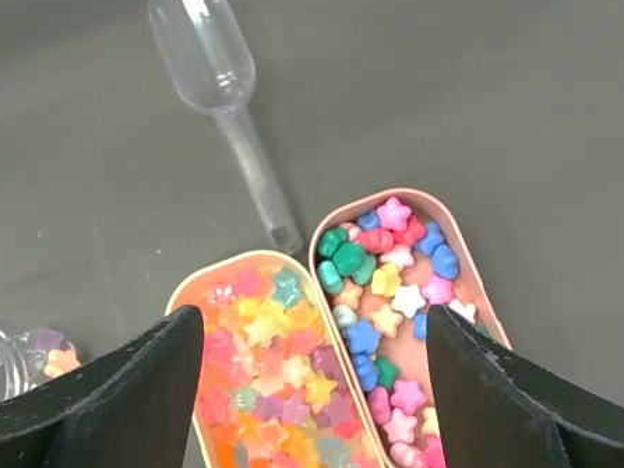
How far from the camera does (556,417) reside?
74 millimetres

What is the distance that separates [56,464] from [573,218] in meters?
0.41

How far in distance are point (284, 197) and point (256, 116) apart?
0.231ft

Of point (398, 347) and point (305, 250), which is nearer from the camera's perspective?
point (398, 347)

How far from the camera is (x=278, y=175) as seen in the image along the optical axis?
1.377 feet

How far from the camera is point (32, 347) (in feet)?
1.29

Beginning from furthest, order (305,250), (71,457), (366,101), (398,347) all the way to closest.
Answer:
(366,101), (305,250), (398,347), (71,457)

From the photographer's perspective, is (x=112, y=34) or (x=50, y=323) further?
(x=112, y=34)

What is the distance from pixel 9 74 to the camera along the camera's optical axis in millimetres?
450

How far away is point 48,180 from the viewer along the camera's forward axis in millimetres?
427

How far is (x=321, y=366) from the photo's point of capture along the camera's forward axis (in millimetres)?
365

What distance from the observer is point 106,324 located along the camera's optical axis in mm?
399

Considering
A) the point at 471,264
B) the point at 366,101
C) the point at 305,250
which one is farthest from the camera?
the point at 366,101

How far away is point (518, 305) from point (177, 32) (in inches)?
13.48

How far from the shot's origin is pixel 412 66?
437 millimetres

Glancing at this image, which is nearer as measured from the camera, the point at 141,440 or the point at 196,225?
the point at 141,440

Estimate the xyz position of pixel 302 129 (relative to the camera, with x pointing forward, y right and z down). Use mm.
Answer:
(428, -7, -81)

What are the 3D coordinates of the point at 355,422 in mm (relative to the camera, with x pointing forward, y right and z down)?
(355, 29, 123)

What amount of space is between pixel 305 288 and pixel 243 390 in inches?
3.10

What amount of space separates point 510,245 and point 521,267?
0.02 meters

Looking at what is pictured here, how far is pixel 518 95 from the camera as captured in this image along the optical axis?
427mm

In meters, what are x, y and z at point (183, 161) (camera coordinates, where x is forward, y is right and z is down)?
(0.426, -0.099, -0.056)

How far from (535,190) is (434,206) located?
0.10 meters
